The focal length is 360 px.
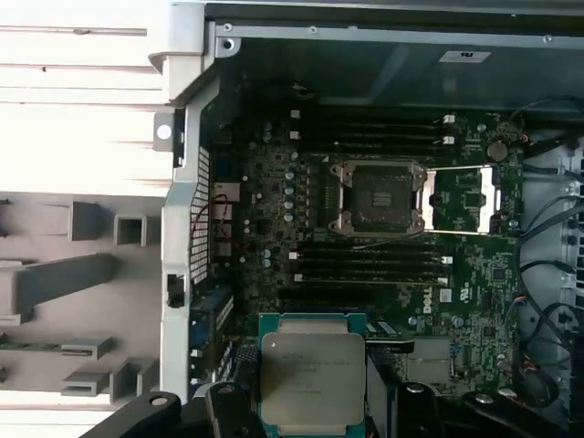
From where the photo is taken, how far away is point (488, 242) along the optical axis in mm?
364

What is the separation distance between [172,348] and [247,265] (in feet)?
0.517

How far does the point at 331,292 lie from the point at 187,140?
21.0 centimetres

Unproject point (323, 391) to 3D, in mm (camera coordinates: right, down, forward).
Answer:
(13, 67, 143)

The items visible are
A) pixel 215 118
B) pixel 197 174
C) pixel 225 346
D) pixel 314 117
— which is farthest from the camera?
pixel 314 117

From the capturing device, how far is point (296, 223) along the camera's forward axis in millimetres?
361

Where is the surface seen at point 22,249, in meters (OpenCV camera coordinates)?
(-0.279, 0.027, 0.370)

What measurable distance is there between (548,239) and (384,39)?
0.974 ft

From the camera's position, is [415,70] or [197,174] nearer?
[197,174]

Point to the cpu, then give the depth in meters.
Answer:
(312, 379), 0.143 meters

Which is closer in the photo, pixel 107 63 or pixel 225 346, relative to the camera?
pixel 225 346

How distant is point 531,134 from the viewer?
37.8 centimetres

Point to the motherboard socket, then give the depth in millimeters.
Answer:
(380, 196), 359 millimeters

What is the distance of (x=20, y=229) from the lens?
0.370 metres

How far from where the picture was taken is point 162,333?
0.688 ft

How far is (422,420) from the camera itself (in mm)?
92

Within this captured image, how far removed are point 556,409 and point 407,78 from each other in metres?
0.362

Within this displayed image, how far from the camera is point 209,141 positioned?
308 millimetres

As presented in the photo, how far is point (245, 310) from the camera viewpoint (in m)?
0.363
